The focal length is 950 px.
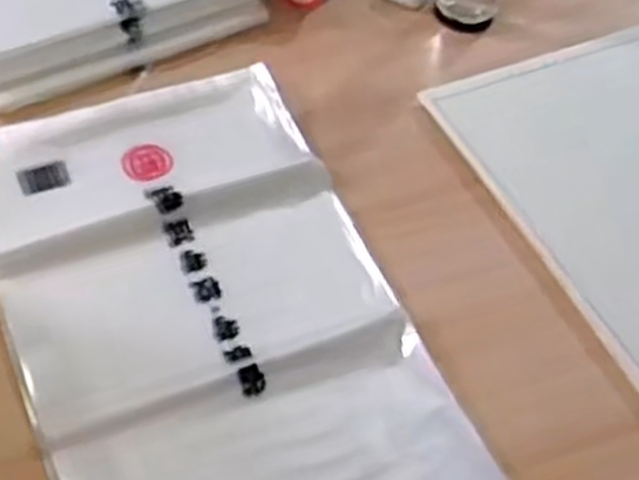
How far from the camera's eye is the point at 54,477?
2.059 ft

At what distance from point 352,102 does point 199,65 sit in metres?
0.152

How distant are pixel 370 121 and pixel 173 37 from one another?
205 millimetres

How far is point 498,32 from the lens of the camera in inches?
37.66

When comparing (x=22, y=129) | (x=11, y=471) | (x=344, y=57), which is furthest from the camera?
(x=344, y=57)

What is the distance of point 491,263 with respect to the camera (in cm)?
76.3

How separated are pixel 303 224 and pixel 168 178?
5.07 inches

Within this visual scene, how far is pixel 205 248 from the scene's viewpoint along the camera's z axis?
0.759 metres

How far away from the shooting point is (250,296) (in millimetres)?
731

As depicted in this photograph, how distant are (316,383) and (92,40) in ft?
1.280

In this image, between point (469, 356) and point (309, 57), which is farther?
point (309, 57)

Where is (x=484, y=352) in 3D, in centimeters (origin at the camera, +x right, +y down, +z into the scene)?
(12.2, 8.3, 70.4)

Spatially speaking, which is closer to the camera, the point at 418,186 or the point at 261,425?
the point at 261,425

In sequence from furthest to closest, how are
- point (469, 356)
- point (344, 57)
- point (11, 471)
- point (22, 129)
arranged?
point (344, 57) > point (22, 129) > point (469, 356) > point (11, 471)

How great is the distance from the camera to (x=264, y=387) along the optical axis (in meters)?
0.685

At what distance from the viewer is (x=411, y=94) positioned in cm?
88.2

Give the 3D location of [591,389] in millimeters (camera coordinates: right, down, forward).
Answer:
(198, 109, 696)

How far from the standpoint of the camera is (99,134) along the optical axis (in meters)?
0.824

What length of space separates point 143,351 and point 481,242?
28.6 centimetres

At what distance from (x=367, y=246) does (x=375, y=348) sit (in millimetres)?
102

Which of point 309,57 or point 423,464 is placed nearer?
point 423,464

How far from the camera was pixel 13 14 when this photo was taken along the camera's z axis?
848mm

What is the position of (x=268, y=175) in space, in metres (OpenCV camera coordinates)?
(-0.043, -0.054, 0.793)
